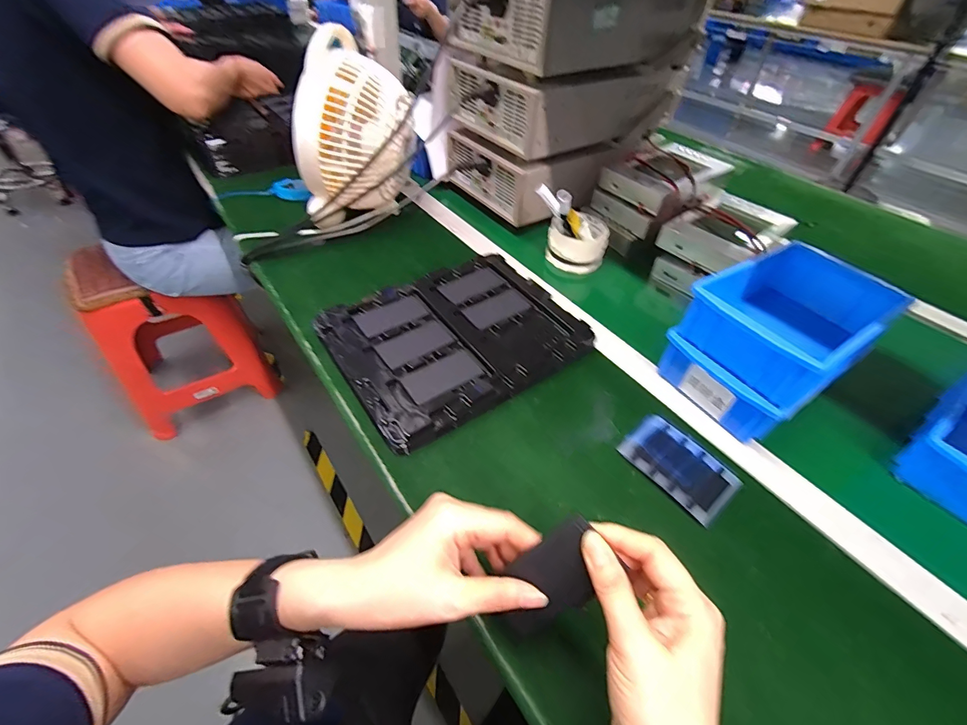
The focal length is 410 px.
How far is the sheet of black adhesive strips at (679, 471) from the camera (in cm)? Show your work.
Edges: (635, 429), (725, 506)
Physical size ≈ 11.7 cm
Apparent size = sqrt((725 - 635)^2 + (506 - 429)^2) = 118 px
Depth = focal length * physical size / apparent size = 410 * 11.7 / 118 = 40.7 cm
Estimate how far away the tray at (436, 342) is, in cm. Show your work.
Edges: (356, 396), (547, 292)
Physical size ≈ 26.4 cm
Apparent size = sqrt((547 - 356)^2 + (396 - 292)^2) = 217 px
Depth = focal length * physical size / apparent size = 410 * 26.4 / 217 = 49.9 cm
